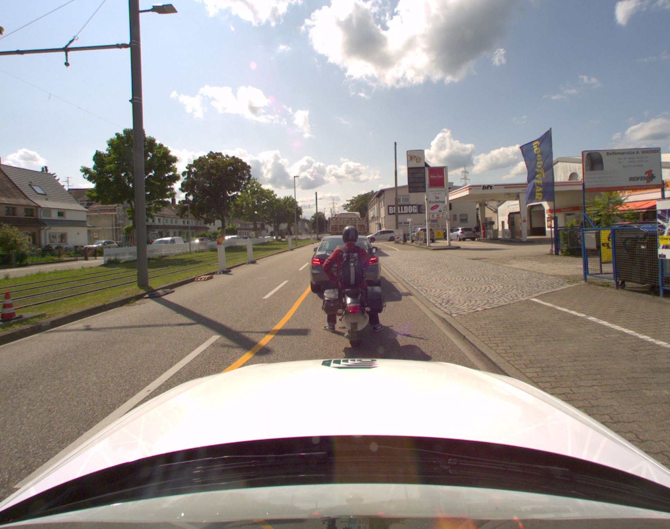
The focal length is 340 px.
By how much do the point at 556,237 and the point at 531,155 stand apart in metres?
4.18

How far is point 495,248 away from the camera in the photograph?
22.2m

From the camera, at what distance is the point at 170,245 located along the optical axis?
94.4 ft

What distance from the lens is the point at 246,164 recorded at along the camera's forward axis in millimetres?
43232

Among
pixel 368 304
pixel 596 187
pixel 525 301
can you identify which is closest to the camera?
pixel 368 304

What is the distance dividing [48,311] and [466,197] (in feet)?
101

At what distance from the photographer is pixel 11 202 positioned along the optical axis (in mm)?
34583

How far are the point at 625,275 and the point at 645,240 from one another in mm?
898

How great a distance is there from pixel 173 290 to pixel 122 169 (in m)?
17.7

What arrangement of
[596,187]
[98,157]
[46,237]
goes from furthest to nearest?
[46,237]
[98,157]
[596,187]

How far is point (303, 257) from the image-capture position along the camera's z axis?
21091 millimetres

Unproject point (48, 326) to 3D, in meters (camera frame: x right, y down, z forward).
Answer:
(-5.37, 1.12, 6.60)

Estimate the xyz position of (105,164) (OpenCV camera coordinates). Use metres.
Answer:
(-16.14, -6.99, 23.58)

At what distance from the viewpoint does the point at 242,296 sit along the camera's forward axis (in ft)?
28.4

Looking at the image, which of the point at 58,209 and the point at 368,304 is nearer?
the point at 368,304

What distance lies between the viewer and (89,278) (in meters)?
14.7

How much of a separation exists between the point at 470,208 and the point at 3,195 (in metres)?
62.1

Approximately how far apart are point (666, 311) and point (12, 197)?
49593 millimetres

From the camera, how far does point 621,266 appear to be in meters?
7.02

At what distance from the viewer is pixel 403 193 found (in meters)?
48.6

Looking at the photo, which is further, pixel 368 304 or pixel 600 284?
pixel 600 284

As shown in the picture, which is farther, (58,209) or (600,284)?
(58,209)

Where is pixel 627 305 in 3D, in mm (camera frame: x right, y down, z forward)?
(4938, 667, 5615)
